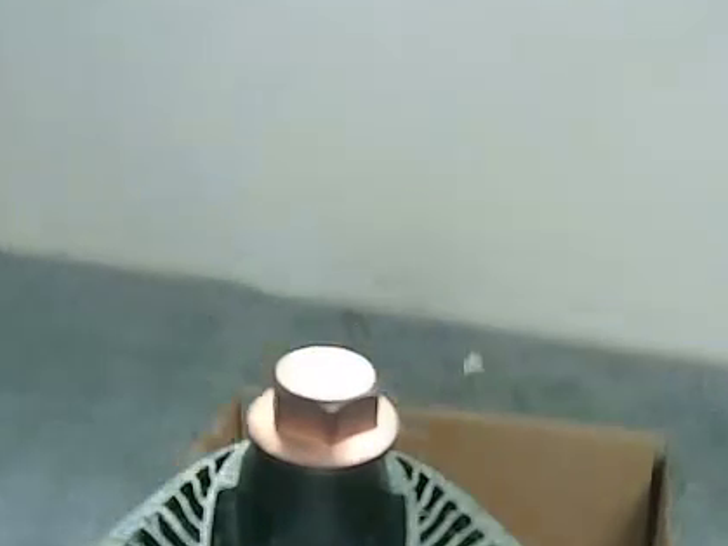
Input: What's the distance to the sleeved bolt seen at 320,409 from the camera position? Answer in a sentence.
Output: The depth is 106 mm.
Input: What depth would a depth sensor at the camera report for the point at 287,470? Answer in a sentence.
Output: That's 107 mm.
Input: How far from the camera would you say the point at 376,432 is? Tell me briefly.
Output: 112 mm, roughly.
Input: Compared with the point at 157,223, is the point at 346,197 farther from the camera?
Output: Nope
